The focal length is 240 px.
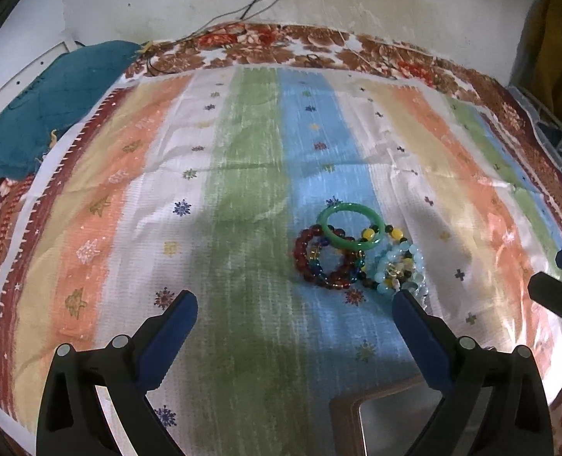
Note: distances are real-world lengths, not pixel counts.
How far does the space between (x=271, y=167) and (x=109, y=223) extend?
23.2 cm

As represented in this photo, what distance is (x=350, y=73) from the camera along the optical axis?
21.36 inches

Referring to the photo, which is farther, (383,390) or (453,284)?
(453,284)

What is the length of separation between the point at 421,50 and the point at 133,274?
1.154 metres

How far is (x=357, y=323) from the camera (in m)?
0.205

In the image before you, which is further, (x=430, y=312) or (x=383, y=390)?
(x=430, y=312)

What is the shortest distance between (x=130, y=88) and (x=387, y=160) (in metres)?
0.674

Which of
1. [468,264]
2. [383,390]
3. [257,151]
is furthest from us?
[257,151]

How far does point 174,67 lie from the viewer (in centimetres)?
53.5

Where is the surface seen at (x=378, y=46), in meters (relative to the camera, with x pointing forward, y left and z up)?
(0.605, -0.330, 0.641)

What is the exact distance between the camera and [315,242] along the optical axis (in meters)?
0.255

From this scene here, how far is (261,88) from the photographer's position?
443mm

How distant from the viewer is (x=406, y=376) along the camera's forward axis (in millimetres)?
173

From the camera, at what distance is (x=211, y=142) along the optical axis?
34.0cm

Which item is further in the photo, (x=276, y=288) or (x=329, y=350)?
(x=276, y=288)

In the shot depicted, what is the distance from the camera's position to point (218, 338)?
0.188 metres

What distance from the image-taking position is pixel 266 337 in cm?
19.2

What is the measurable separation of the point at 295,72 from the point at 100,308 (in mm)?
613

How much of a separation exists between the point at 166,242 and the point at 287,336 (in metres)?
0.161

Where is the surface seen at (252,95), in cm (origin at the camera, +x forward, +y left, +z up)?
(42.6, 6.1, 26.8)

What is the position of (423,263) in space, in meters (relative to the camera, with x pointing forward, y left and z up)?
(0.238, -0.165, -0.042)

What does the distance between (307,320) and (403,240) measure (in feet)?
0.483

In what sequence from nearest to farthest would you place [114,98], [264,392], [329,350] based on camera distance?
[264,392] < [329,350] < [114,98]
